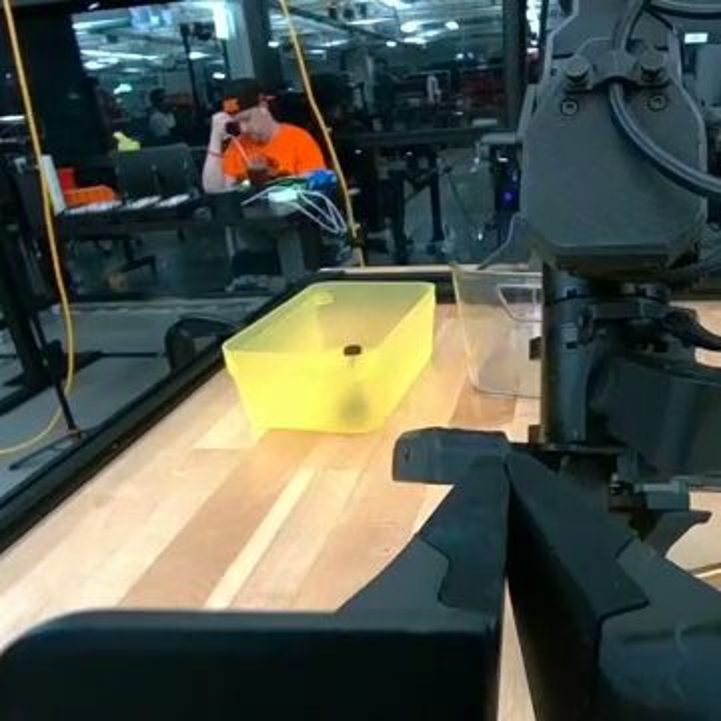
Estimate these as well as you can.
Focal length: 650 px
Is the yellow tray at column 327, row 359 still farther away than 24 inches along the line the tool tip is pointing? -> No
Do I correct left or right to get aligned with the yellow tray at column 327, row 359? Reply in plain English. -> Confirmed: left.
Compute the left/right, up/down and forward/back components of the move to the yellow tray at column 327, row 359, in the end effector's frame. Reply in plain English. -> It's 3.6 inches to the left, 3.9 inches down and 13.7 inches forward in the gripper's frame.
